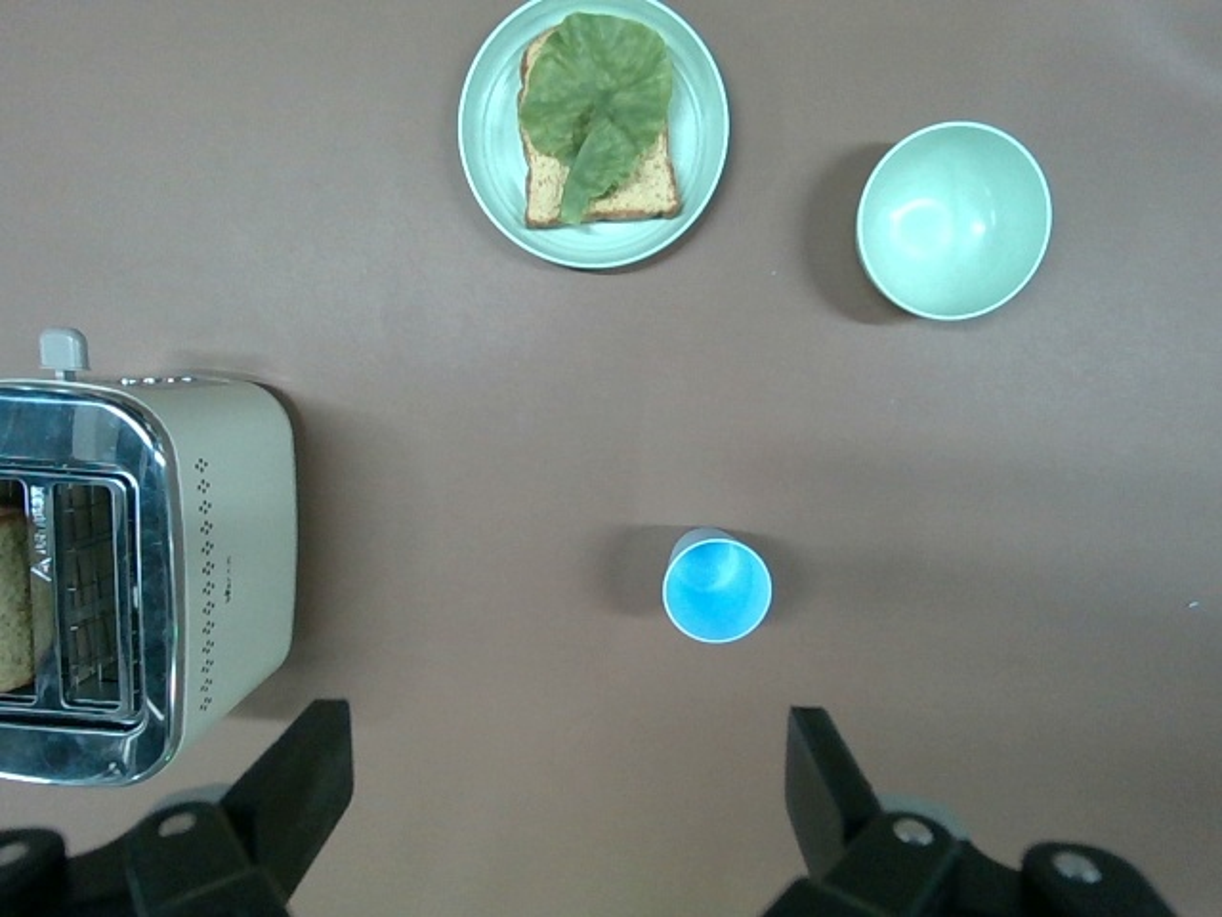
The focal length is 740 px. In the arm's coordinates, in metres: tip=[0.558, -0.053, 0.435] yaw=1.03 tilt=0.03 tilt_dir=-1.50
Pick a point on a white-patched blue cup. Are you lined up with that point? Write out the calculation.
White-patched blue cup: at (715, 583)
Where the gripper would land: (617, 487)
Error right in the image ≈ 0.077 m
Error up in the image ≈ -0.077 m
Image right, in the arm's axes = (cos(yaw), sin(yaw)) = (cos(1.03), sin(1.03)) = (0.515, 0.857)
Image up, in the arm's axes = (-sin(yaw), cos(yaw)) = (-0.857, 0.515)
Move = error right × image right + error up × image up = 0.077 × (0.515, 0.857) + (-0.077) × (-0.857, 0.515) = (0.106, 0.026) m
New position = tip + move = (0.558, -0.053) + (0.106, 0.026) = (0.664, -0.027) m
Distance to move = √(0.106² + 0.026²) = 0.109 m
Lined up (within 0.02 m)? 0.109 ≥ 0.02, so no
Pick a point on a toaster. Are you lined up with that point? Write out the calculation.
Toaster: at (149, 486)
Where the gripper would land: (617, 487)
Error right in the image ≈ -0.272 m
Error up in the image ≈ 0.027 m
Image right, in the arm's axes = (cos(yaw), sin(yaw)) = (cos(1.03), sin(1.03)) = (0.515, 0.857)
Image up, in the arm's axes = (-sin(yaw), cos(yaw)) = (-0.857, 0.515)
Move = error right × image right + error up × image up = -0.272 × (0.515, 0.857) + 0.027 × (-0.857, 0.515) = (-0.163, -0.219) m
New position = tip + move = (0.558, -0.053) + (-0.163, -0.219) = (0.395, -0.272) m
Distance to move = √((-0.163)² + (-0.219)²) = 0.273 m
Lined up (within 0.02 m)? 0.273 ≥ 0.02, so no
